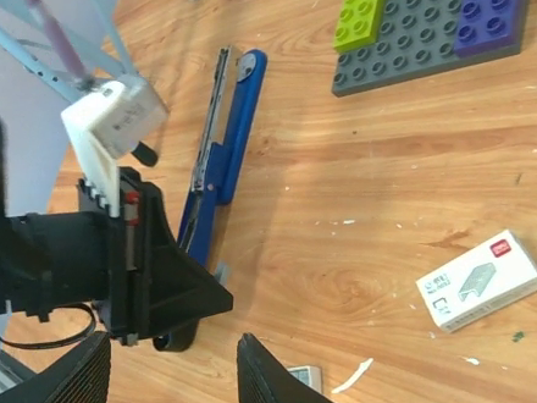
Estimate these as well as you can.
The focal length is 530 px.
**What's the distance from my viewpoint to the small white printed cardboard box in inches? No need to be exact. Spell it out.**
Ten inches.

